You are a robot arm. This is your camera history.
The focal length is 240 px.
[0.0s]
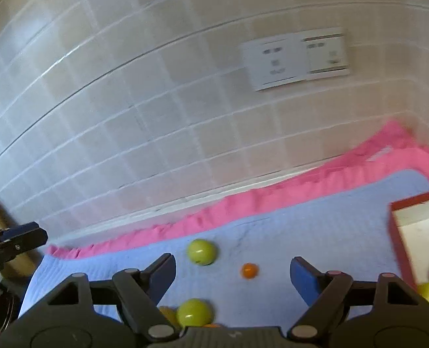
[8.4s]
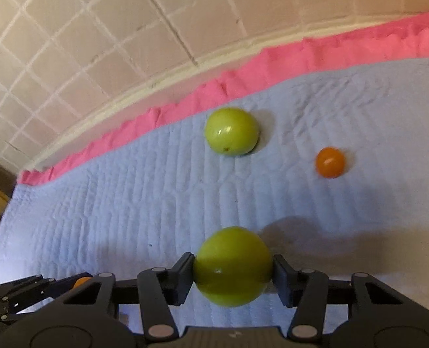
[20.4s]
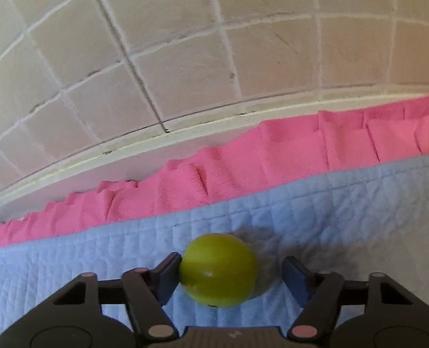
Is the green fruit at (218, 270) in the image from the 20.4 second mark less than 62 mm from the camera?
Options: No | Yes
No
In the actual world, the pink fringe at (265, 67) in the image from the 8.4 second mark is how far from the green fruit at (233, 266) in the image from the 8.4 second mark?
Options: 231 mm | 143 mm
231 mm
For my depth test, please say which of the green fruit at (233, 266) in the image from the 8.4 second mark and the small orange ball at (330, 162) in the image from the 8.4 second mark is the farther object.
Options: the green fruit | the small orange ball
the small orange ball
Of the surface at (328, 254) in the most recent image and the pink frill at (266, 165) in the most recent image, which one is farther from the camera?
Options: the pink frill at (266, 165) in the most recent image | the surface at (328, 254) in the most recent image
the pink frill at (266, 165) in the most recent image
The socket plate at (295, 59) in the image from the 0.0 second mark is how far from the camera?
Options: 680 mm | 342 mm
342 mm
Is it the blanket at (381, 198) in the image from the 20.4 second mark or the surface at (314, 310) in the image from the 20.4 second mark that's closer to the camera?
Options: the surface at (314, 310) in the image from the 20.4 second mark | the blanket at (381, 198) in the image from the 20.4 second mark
the surface at (314, 310) in the image from the 20.4 second mark
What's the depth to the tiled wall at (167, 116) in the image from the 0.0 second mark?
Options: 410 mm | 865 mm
410 mm
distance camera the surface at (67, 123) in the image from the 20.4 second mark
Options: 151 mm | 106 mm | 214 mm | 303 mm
214 mm
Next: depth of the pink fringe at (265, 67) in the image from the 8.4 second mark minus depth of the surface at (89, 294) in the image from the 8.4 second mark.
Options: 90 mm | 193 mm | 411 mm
193 mm
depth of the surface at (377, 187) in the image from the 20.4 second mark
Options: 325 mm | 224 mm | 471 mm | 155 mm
155 mm
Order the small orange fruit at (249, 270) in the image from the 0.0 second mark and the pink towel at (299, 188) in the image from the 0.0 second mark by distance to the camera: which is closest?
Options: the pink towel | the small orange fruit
the small orange fruit
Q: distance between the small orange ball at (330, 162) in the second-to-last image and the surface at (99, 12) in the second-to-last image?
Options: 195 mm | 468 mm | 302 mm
302 mm
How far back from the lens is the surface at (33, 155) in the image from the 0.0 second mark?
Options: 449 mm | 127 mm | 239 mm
449 mm
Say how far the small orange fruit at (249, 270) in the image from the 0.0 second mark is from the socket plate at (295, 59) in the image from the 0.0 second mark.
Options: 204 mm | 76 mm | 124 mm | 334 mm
334 mm
